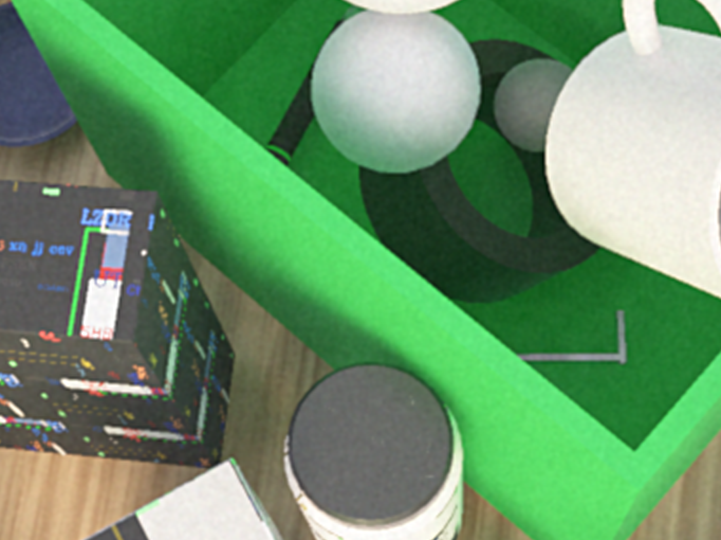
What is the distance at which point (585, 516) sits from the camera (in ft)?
1.963

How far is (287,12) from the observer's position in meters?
0.811

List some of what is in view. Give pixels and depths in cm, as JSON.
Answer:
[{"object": "jar", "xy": [376, 472], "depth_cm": 58.5}]

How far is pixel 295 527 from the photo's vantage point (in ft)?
2.400

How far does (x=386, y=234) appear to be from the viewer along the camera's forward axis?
70.5 centimetres

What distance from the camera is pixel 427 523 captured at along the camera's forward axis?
600mm

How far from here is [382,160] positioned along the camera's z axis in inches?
24.91
